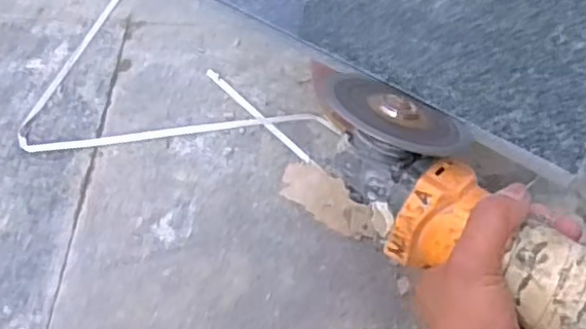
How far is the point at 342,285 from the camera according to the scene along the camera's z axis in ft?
2.514

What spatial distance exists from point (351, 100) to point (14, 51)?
695 mm

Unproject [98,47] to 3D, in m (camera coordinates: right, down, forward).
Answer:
(-0.285, -0.170, 0.947)

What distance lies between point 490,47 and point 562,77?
5.3 centimetres

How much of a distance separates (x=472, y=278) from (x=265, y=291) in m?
0.410

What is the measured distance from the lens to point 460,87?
1.547 feet

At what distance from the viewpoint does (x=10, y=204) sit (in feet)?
2.698

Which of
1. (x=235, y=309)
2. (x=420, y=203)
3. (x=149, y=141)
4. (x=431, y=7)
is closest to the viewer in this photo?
(x=420, y=203)

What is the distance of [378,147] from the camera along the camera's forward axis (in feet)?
1.431

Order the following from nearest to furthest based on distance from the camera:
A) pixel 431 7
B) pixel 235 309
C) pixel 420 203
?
pixel 420 203
pixel 431 7
pixel 235 309

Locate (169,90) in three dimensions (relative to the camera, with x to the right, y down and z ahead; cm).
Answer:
(-17.3, -10.2, 91.1)

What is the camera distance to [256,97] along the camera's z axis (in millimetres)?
905

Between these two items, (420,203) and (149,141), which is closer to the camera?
(420,203)

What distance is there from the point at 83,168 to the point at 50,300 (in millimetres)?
173

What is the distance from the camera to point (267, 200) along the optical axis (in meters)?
0.821

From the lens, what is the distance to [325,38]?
0.500 meters

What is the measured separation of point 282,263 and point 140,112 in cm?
29.1

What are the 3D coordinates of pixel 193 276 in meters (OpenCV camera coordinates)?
(-0.115, 0.128, 0.771)

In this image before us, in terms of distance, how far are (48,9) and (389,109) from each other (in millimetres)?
735

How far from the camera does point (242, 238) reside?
2.604 ft

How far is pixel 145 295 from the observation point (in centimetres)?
75.9

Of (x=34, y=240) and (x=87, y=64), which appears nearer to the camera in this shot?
(x=34, y=240)

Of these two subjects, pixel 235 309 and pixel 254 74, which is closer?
pixel 235 309
